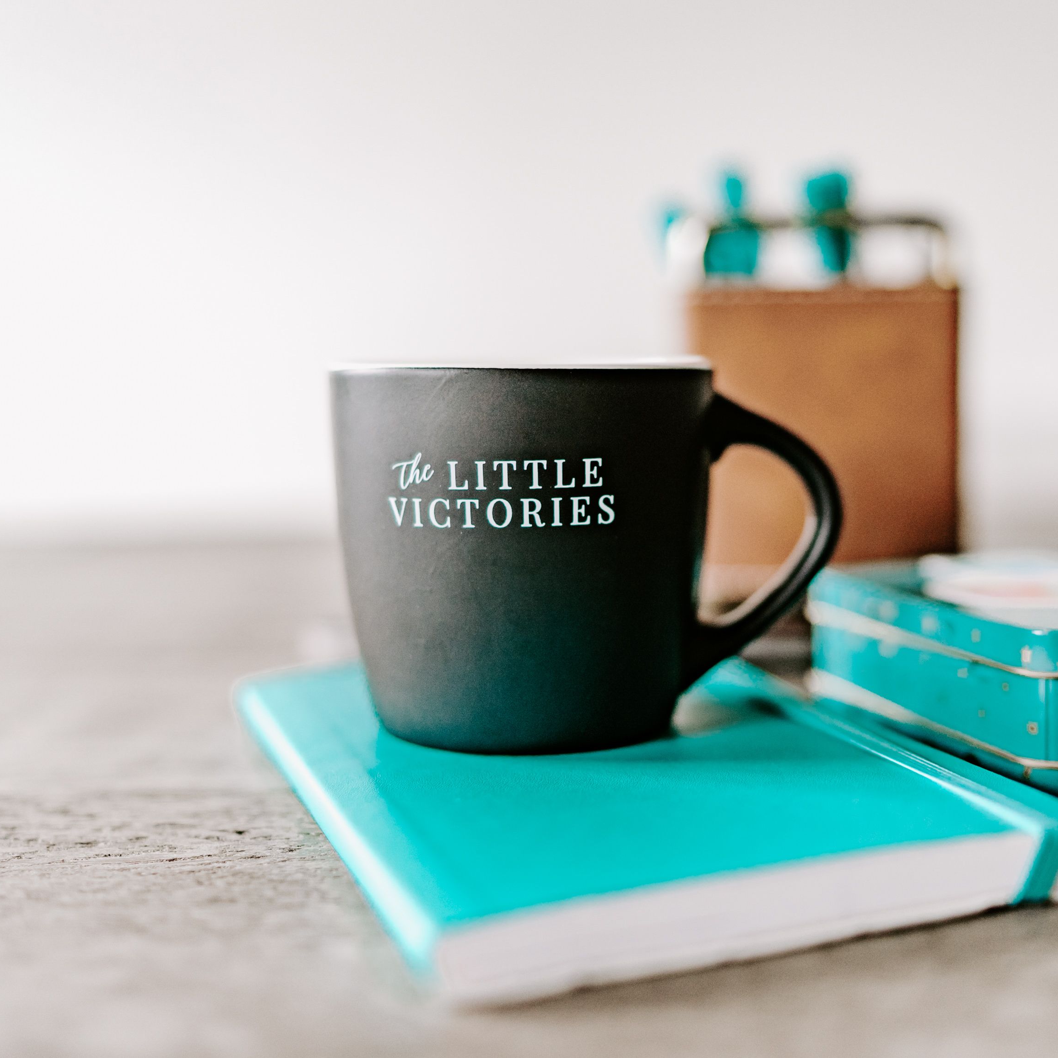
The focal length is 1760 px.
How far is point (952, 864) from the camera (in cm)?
34.5
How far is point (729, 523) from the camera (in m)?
0.600
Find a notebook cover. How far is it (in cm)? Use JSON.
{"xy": [638, 806], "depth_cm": 37.3}
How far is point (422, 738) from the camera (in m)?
0.424
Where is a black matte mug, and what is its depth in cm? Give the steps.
Position in the image: (546, 544)
Edge pixels: (346, 563), (836, 526)
Size in pixels = √((836 − 346)² + (563 − 526)²) = 491 px
Real size ≈ 11.5 cm
Distance from the camera = focal length × real size / size in pixels = 1760 × 11.5 / 491 = 41.2 cm
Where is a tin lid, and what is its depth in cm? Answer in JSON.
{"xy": [1050, 612], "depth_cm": 42.9}
